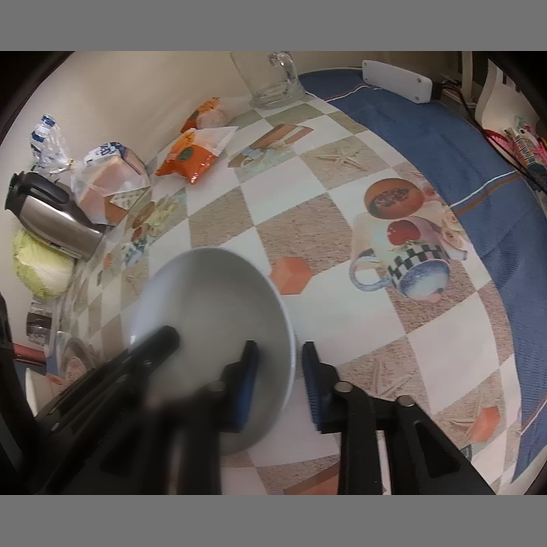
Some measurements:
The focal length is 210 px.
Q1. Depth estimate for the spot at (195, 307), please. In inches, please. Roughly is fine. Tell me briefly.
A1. Roughly 6 inches.

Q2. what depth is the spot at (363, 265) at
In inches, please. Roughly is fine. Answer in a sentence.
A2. That's 5 inches.

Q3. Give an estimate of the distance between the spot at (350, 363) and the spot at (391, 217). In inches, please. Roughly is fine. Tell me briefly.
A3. About 4 inches, straight-line.

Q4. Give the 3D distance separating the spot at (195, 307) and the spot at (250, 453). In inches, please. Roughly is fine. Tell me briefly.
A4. roughly 5 inches

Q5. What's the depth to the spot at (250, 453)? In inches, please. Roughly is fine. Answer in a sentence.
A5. It's 5 inches away.

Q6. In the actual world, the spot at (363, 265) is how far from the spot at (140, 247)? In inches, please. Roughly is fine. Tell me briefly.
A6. Around 10 inches, point to point.

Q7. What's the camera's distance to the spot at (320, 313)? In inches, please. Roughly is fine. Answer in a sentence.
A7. It's roughly 5 inches from the lens.

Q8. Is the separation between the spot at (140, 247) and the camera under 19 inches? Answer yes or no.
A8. yes

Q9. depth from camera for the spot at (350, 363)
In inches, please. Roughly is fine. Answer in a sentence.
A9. Its depth is about 5 inches.

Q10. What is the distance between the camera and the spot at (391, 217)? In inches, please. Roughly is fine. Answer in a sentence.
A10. That's 5 inches.

